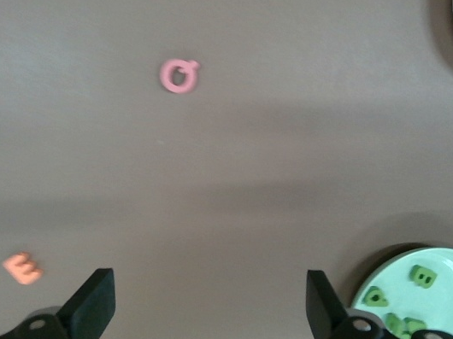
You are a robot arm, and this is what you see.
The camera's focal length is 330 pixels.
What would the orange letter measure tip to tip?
37 mm.

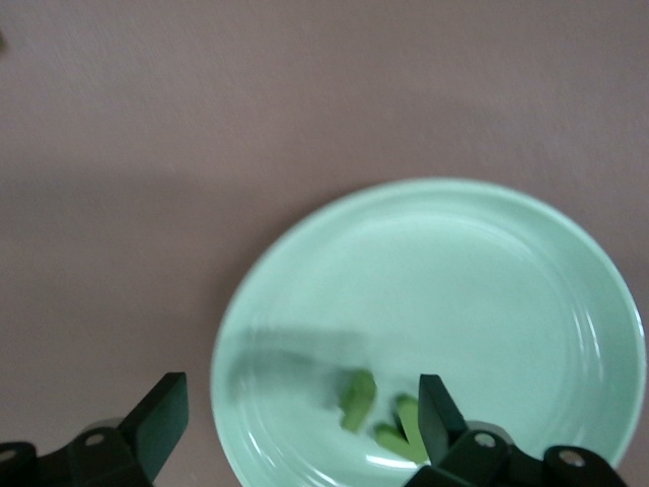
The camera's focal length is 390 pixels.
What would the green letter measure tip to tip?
29 mm.

